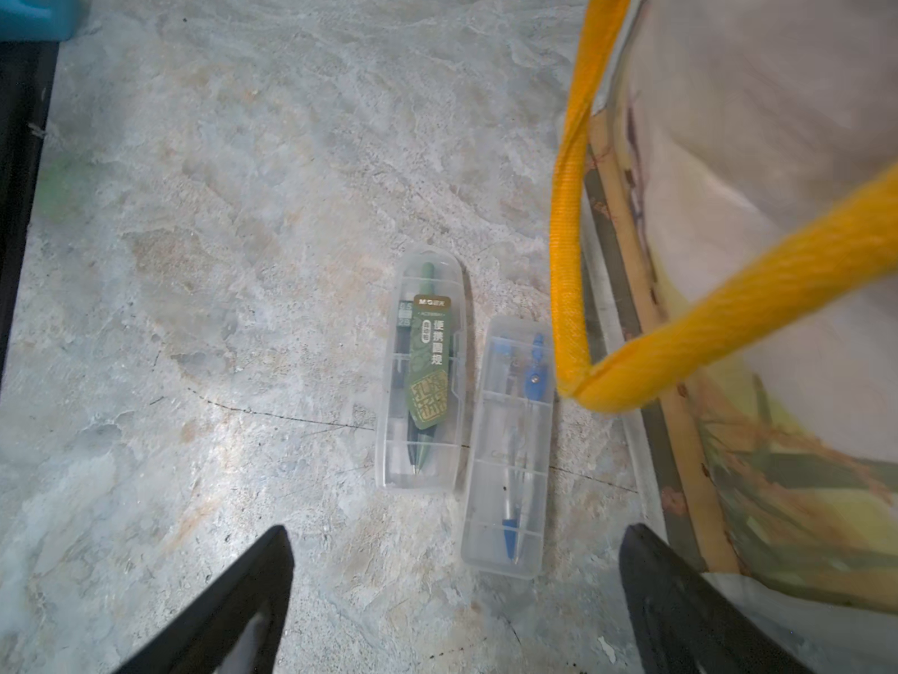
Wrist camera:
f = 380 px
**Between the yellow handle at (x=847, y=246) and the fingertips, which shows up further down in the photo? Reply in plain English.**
In the photo, the fingertips appear further down.

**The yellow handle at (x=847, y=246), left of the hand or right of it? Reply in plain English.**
Relative to the gripper, the yellow handle at (x=847, y=246) is on the right.

